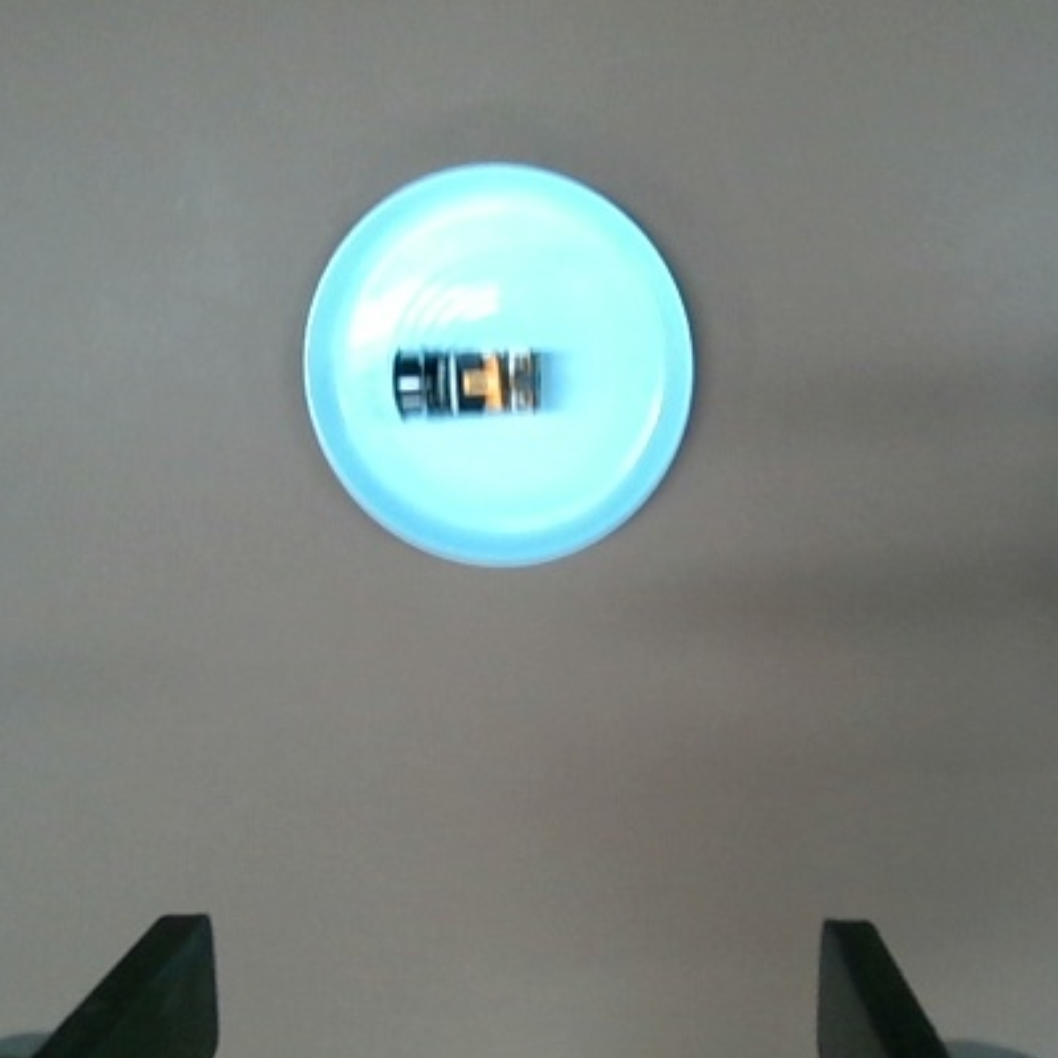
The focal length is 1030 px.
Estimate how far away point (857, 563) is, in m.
0.522
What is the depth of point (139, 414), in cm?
51.4
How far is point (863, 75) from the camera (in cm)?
47.0
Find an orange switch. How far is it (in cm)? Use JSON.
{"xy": [470, 383], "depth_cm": 47.7}
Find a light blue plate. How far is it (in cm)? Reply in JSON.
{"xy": [521, 494], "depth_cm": 51.4}
